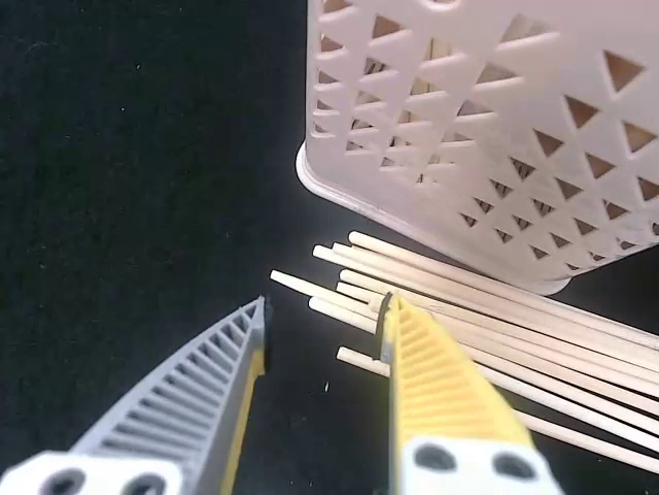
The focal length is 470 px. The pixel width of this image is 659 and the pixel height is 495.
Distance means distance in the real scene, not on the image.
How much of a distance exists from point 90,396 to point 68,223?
7.9 cm

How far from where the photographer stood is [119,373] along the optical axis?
0.654 feet

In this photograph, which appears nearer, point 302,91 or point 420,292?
point 420,292

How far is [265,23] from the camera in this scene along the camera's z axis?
264mm

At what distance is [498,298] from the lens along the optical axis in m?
0.213

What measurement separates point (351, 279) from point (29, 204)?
0.155 metres

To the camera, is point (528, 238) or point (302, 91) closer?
point (528, 238)

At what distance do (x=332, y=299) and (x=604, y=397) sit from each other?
12.6cm

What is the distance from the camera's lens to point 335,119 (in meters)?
0.176

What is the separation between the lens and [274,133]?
0.791 ft

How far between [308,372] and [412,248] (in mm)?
75

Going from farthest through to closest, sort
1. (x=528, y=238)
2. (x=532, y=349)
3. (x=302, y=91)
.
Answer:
(x=302, y=91), (x=532, y=349), (x=528, y=238)

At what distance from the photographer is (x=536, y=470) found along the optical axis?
0.074 metres

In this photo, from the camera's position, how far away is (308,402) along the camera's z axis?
0.200 metres

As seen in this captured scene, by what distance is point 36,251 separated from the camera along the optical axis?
213 millimetres

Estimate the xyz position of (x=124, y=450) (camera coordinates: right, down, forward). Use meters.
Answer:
(-0.032, 0.035, 0.079)

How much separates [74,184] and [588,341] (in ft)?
0.811

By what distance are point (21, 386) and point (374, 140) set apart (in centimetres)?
17.5

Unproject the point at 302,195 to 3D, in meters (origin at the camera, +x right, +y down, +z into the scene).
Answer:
(-0.007, -0.022, 0.231)

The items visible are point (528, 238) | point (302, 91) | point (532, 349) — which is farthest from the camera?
point (302, 91)

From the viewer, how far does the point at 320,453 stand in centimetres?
19.4

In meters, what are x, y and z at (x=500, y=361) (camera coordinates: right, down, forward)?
(0.080, 0.053, 0.205)

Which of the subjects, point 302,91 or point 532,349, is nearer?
point 532,349
